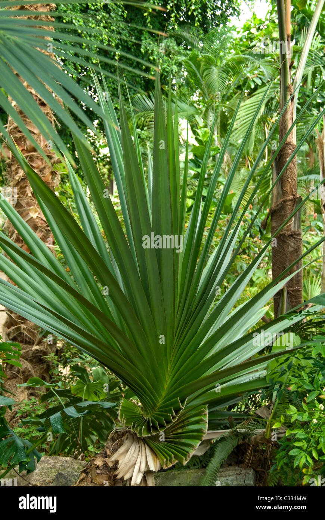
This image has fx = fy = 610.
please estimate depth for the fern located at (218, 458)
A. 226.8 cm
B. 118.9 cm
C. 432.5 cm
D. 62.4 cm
A.

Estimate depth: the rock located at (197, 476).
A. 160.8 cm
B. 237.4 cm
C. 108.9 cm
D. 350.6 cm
B.

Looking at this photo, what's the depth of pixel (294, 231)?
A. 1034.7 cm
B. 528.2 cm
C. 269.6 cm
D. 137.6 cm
C.

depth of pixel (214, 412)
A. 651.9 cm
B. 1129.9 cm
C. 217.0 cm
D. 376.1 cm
C.

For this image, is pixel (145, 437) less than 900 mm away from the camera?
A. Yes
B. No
B.

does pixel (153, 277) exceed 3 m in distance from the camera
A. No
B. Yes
A.

